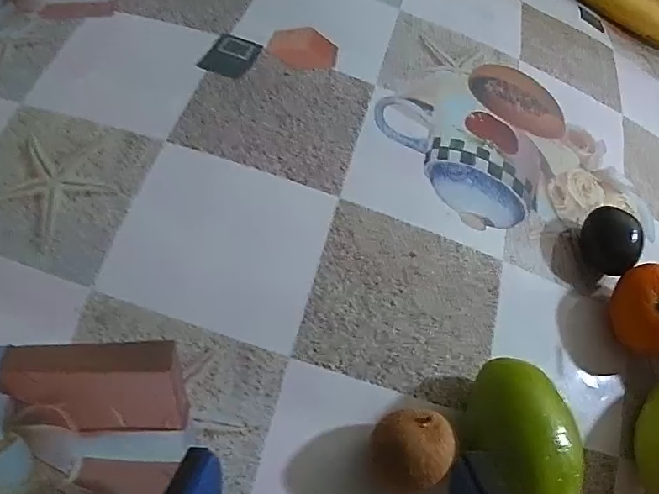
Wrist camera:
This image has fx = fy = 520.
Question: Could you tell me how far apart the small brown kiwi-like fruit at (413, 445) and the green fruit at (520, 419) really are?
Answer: About 3.1 cm

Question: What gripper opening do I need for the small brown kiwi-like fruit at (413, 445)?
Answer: About 2.4 cm

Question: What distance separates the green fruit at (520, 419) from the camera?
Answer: About 13.6 cm

